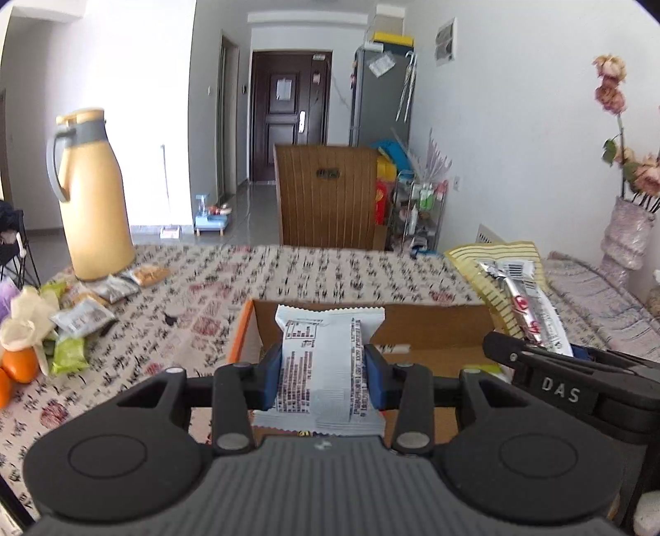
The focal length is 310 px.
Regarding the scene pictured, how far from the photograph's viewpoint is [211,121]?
9.150ft

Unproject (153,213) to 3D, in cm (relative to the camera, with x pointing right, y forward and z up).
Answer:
(-161.8, 255.7, 58.7)

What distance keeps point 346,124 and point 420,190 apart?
295.8cm

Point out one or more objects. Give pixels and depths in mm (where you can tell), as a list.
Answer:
- open orange cardboard box (429, 326): 355 mm
- yellow thermos jug (93, 198): 411 mm
- flower vase (627, 235)
- pale grey-blue snack packet (326, 363): 128 mm

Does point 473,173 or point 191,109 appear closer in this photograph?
point 473,173

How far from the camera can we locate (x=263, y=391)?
0.309 feet

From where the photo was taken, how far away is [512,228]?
3.880 ft

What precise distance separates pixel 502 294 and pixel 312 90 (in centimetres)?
472.2

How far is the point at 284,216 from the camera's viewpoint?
3.562ft

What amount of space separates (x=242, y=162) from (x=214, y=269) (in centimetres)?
396.4

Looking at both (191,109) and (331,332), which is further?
(191,109)

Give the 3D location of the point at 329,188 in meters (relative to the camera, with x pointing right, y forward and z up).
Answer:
(0.019, 1.103, 0.322)

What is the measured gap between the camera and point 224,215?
272.8 centimetres

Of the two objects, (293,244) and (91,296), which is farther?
(293,244)

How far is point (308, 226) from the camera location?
44.50 inches

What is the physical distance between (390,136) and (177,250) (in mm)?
2686

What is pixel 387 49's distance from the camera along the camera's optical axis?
2.360 metres

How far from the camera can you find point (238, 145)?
369.8cm
